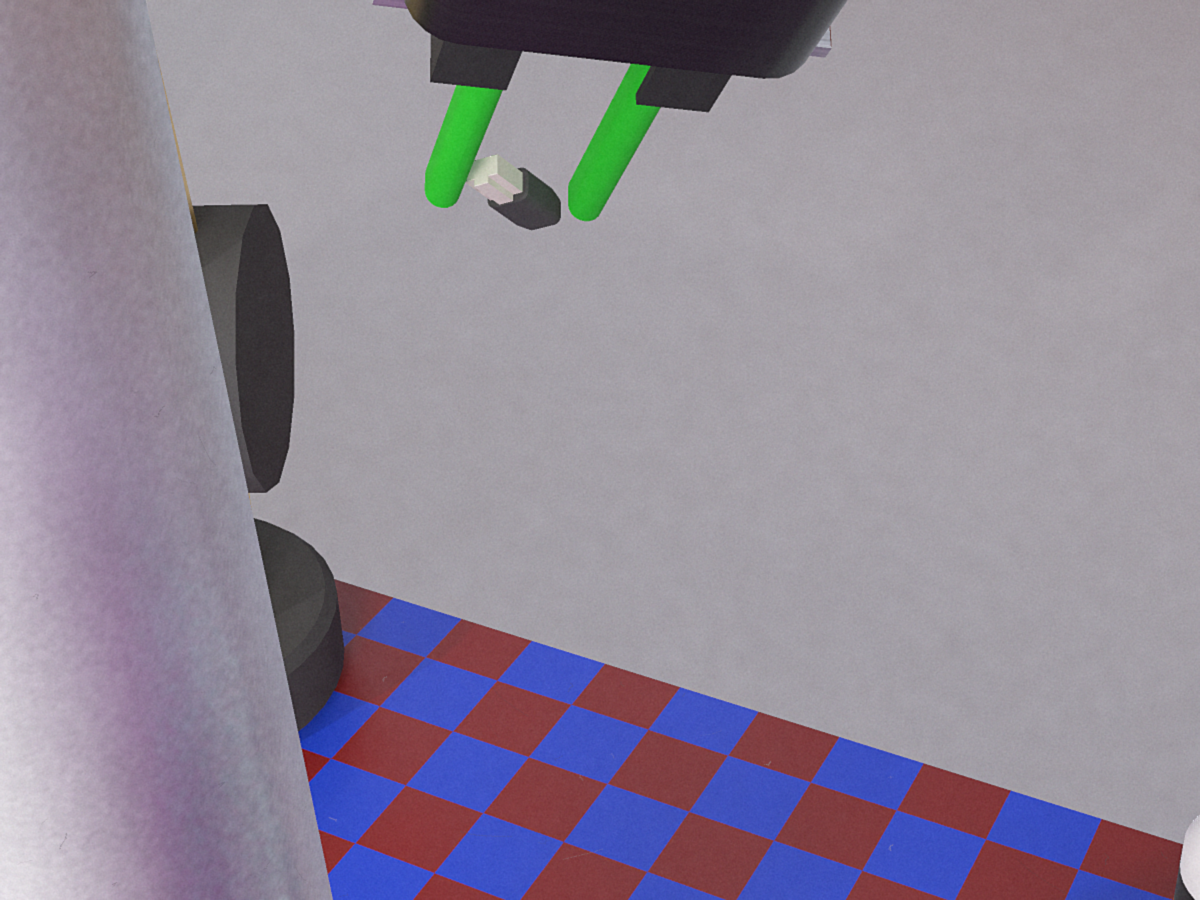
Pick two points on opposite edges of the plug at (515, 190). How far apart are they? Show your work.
Physical size ≈ 1.6 cm
Opposite edges: (500, 212), (530, 172)
Apparent size = sqrt((530 - 500)^2 + (212 - 172)^2) = 50 px
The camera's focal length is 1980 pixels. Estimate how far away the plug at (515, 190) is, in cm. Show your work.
Depth = focal length * physical size / apparent size = 1980 * 1.6 / 50 = 63.4 cm
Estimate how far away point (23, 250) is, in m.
0.135
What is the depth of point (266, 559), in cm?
75.6
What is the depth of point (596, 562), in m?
1.999
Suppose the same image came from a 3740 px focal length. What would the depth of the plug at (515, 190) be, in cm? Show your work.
Depth = focal length * physical size / apparent size = 3740 * 1.6 / 50 = 119.7 cm
